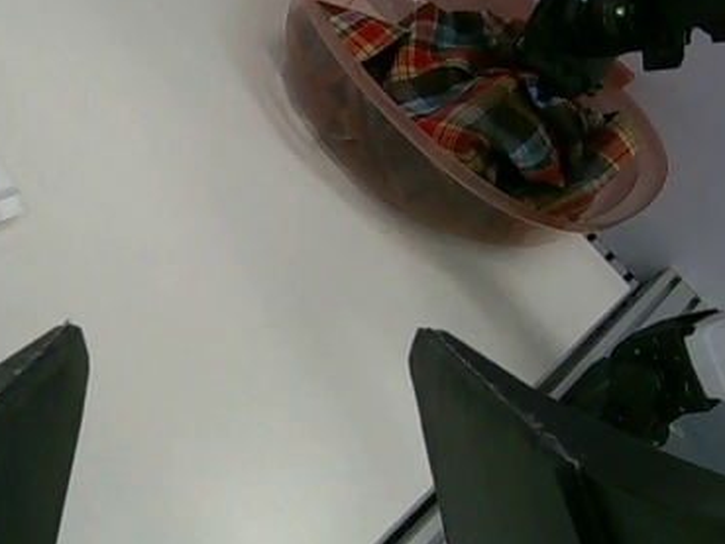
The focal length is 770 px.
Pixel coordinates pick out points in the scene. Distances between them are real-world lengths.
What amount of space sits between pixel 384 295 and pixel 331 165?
140 mm

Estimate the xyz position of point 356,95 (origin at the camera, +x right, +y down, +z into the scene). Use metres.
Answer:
(-0.006, -0.154, 0.664)

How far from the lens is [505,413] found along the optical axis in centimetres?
10.0

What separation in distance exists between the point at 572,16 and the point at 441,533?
0.391m

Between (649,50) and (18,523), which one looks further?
(649,50)

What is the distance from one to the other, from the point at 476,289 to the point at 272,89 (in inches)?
10.83

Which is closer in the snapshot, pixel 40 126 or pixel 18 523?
pixel 18 523

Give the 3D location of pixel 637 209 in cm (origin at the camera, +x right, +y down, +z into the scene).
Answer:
(25.3, -5.9, 74.8)

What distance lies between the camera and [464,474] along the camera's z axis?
0.115 m

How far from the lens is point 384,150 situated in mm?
676

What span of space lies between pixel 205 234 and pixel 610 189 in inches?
16.83

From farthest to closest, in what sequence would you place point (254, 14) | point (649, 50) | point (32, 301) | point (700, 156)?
point (700, 156)
point (254, 14)
point (649, 50)
point (32, 301)

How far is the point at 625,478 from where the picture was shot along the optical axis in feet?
0.254

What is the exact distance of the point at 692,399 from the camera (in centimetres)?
58.6

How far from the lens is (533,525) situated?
0.088m

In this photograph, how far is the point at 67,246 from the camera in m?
0.533

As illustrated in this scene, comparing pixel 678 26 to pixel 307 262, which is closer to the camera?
pixel 678 26

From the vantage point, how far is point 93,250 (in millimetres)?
542

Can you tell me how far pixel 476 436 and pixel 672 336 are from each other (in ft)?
1.725

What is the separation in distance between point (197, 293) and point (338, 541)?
202 mm

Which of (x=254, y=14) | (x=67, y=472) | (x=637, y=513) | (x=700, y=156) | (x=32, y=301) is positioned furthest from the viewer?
(x=700, y=156)

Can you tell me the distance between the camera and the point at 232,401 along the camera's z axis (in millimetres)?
537

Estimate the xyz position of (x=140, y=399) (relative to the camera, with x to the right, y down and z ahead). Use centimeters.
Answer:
(-14.9, 8.6, 50.2)
